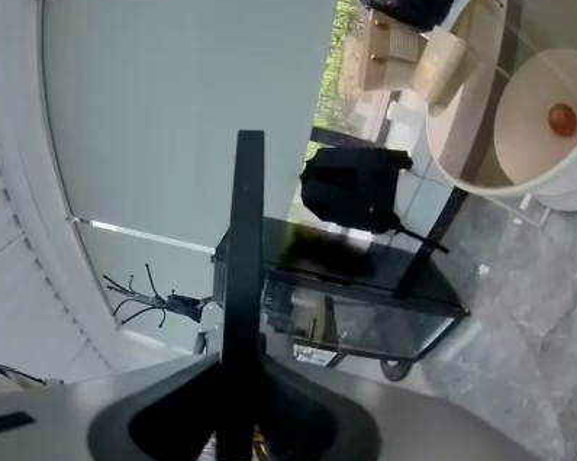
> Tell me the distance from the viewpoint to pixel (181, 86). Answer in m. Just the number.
0.888
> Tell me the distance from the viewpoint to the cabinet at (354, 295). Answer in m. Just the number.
0.744
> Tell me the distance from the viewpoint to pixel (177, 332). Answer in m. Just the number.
2.047
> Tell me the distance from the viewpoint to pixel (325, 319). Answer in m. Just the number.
0.853
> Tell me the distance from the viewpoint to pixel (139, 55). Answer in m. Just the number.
0.784
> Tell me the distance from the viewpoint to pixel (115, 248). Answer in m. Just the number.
1.461
